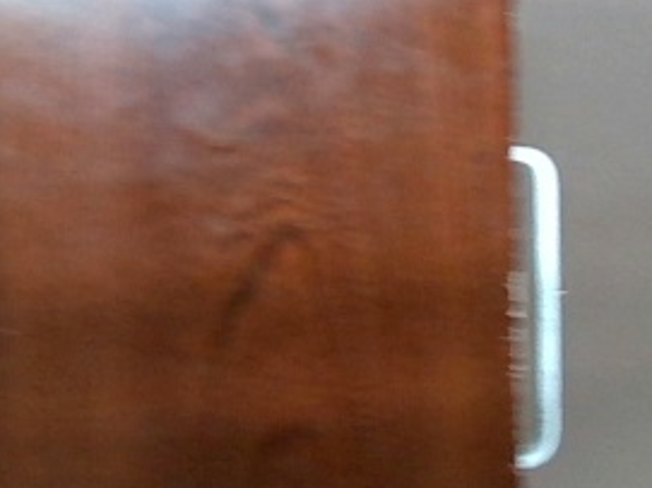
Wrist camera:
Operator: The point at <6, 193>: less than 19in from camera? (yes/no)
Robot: Yes.
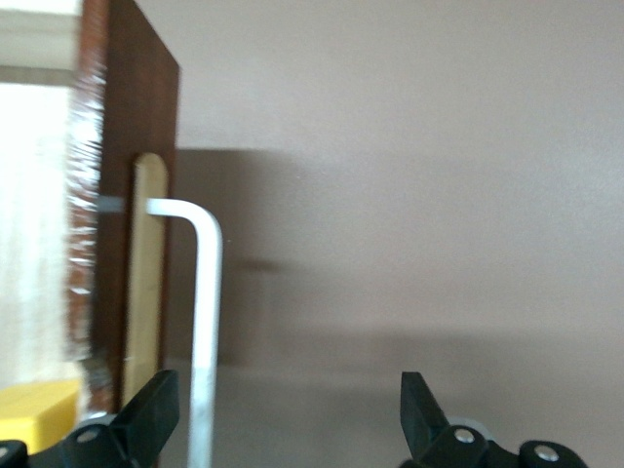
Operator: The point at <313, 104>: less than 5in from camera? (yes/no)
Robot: No.
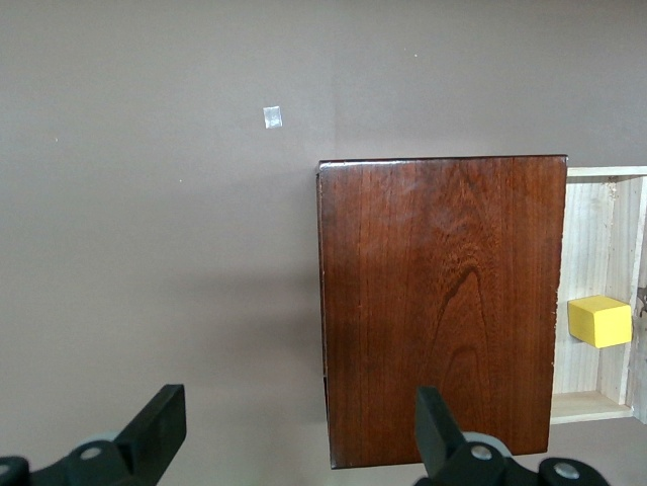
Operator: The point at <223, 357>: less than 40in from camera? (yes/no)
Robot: Yes.
